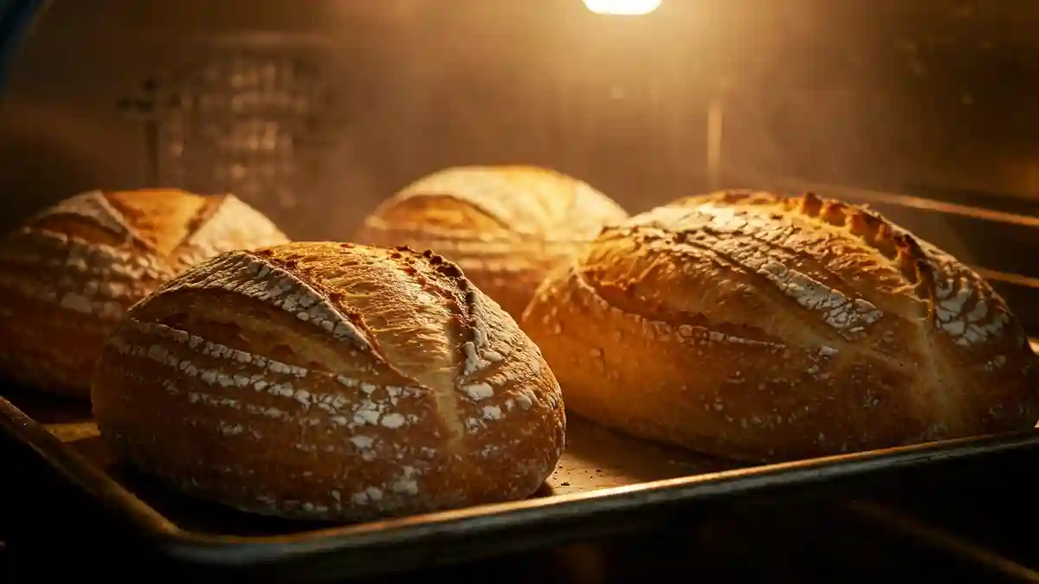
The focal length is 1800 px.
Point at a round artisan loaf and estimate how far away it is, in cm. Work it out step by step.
Location: (329, 384)
Edge pixels: (100, 368), (562, 406)
Size in the image = √((562 − 100)² + (406 − 368)²) = 464 px
True size ≈ 19.5 cm
Distance = focal length × true size ÷ size in the image = 1800 × 19.5 ÷ 464 = 75.6 cm
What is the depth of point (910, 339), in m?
0.84
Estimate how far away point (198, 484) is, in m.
0.75
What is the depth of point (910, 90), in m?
1.00
